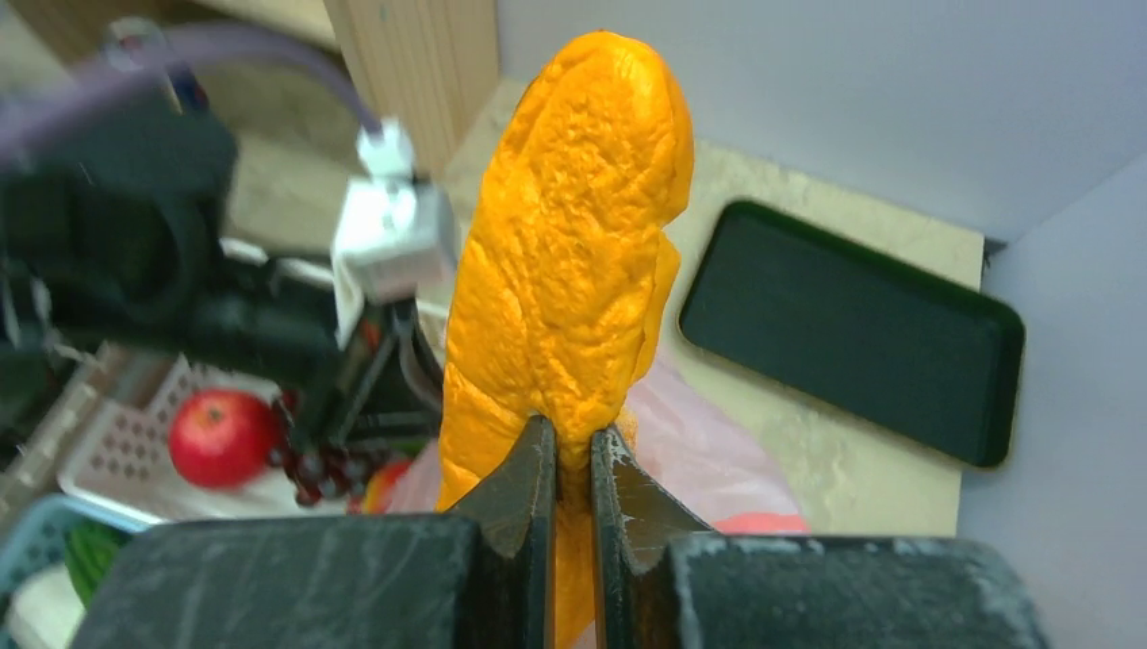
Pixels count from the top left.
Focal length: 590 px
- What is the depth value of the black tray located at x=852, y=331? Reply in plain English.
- 56.8 cm from the camera.
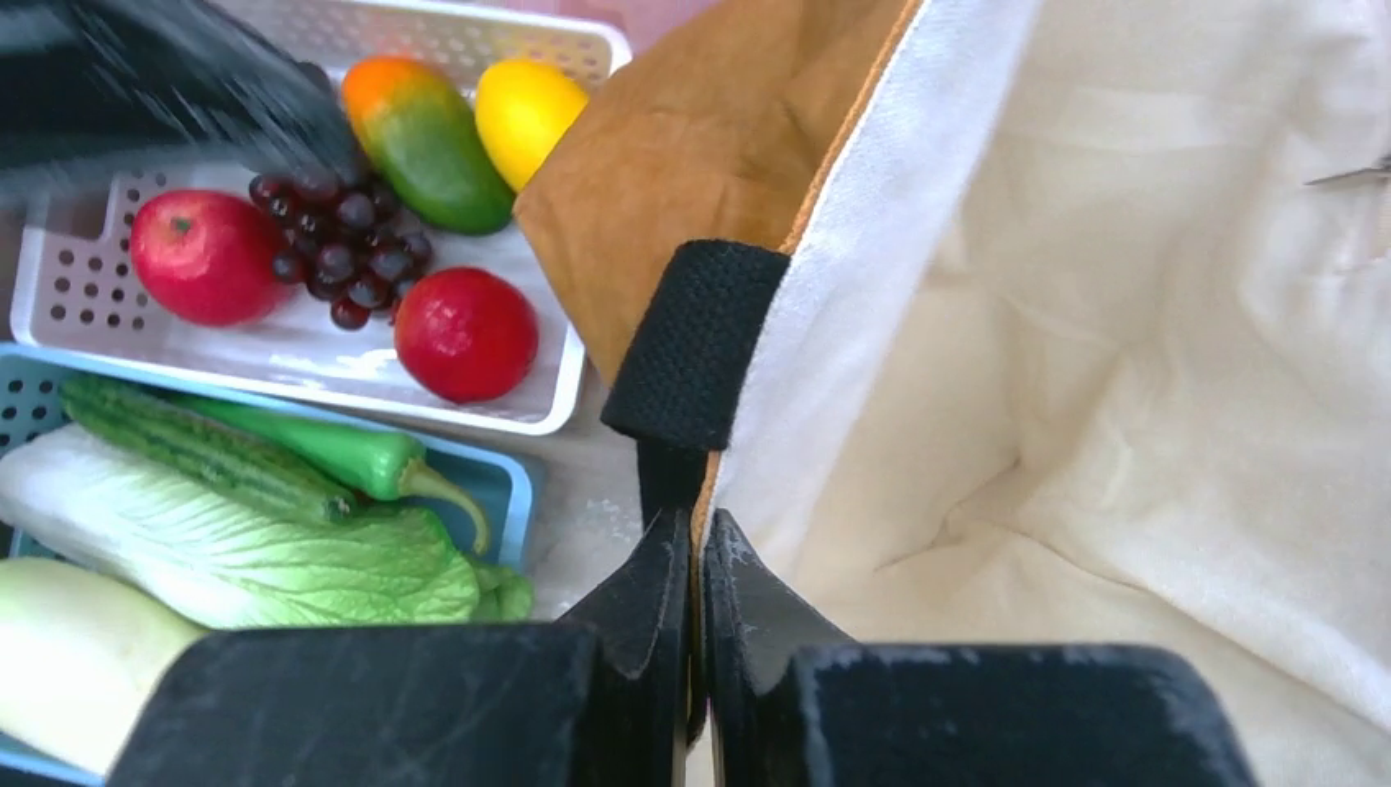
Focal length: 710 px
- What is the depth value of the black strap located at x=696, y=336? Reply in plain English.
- 12.4 cm from the camera.
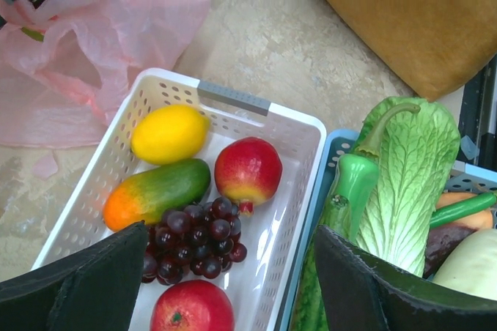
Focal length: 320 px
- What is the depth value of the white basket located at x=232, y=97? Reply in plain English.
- 33.0 cm from the camera.
